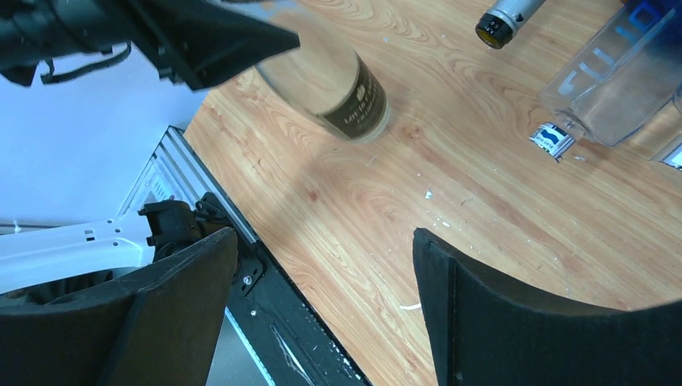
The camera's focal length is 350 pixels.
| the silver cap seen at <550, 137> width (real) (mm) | 28 |
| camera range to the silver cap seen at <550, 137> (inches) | 11.5 |
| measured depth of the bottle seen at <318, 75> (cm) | 30.2 |
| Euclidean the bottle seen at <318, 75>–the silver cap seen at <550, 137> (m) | 0.205 |
